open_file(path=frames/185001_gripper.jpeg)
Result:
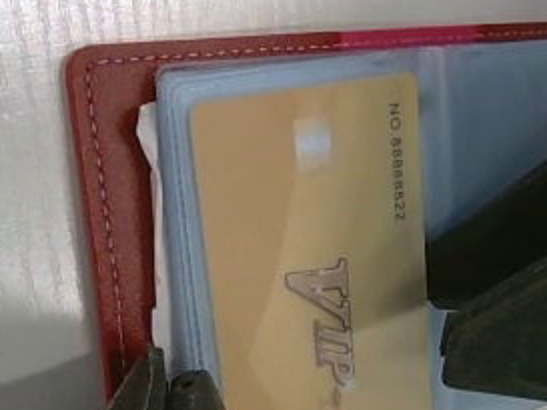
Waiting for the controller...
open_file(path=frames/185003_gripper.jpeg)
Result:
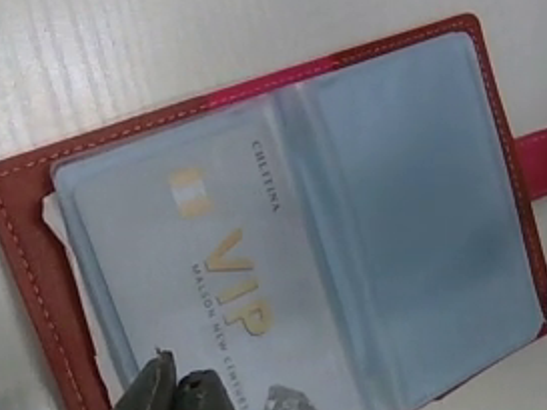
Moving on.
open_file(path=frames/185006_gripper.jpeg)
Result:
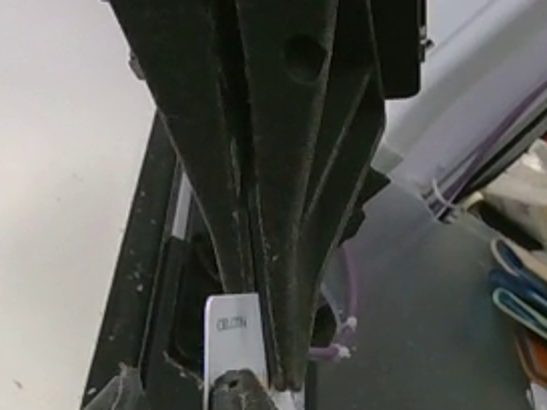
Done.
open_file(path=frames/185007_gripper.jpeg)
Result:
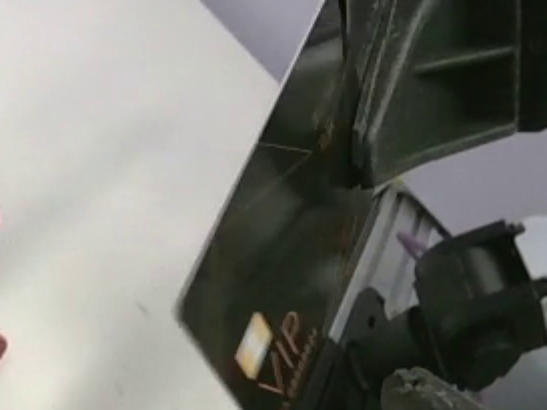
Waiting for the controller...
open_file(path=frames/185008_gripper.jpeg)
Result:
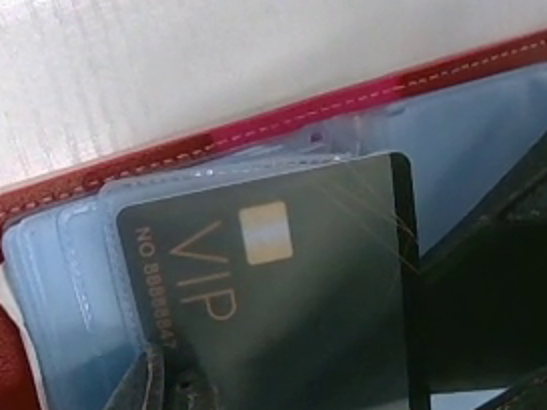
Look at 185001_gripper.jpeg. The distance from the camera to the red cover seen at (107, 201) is 140 millimetres.
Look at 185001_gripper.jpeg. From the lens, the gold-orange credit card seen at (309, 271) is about 158 millimetres away.
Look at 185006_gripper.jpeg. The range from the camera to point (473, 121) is 820 millimetres.
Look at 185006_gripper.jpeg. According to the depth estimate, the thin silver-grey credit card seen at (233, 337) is 172 millimetres from the camera.
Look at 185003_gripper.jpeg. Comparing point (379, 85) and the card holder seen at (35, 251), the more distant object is point (379, 85).
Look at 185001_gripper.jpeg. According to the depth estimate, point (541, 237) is 176 millimetres from the camera.
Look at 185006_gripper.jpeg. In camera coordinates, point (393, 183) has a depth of 844 millimetres.
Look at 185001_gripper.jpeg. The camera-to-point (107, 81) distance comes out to 139 millimetres.
